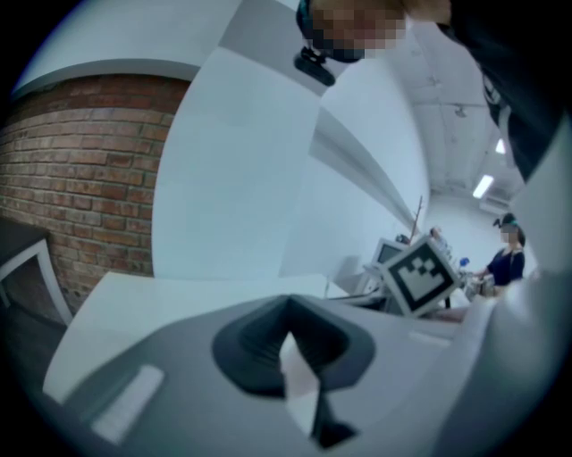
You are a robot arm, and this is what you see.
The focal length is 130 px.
**Tell me how far it is between the surface at (226,211) and the surface at (162,204).**
about 6.7 inches

**What depth does the camera see the surface at (245,162) at?**
about 13.3 inches

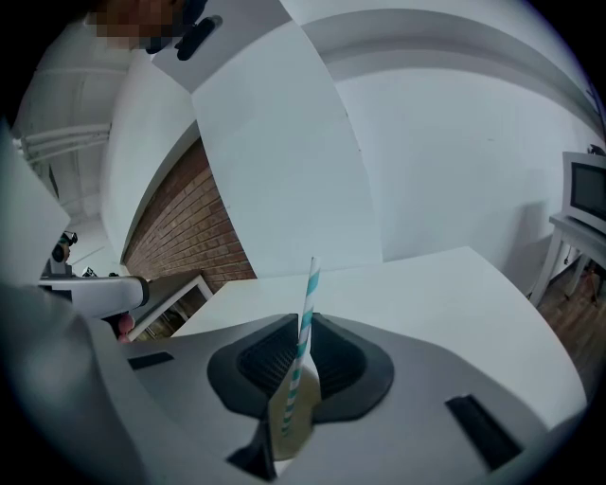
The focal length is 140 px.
**Tell me how far it is between the surface at (257,237) and the surface at (322,290).**
about 9.5 inches

**What depth does the camera see the surface at (257,237) at?**
about 16.4 inches

